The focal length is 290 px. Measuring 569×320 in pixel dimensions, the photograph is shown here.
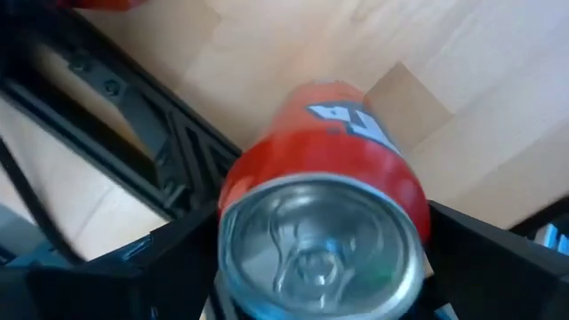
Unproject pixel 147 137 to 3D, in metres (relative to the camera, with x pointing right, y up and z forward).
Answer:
(-0.080, 0.015, 0.164)

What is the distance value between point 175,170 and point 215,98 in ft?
0.178

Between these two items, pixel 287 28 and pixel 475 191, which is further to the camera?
pixel 475 191

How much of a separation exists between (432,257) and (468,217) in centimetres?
1.8

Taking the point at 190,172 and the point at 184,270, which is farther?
the point at 190,172

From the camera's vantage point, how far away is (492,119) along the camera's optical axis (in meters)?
0.163

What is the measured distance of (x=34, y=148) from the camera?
0.702 ft

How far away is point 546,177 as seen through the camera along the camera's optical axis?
0.562ft

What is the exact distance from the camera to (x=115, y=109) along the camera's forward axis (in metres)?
0.182

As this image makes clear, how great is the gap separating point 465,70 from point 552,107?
52 mm

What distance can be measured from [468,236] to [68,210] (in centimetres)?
28.0

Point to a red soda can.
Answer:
[324, 209]

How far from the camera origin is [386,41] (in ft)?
0.508

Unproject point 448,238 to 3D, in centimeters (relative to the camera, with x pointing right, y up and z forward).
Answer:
(4.8, -2.2, 8.5)

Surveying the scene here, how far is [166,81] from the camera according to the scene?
0.601 feet

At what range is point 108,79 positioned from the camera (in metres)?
0.160

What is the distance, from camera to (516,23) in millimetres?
143
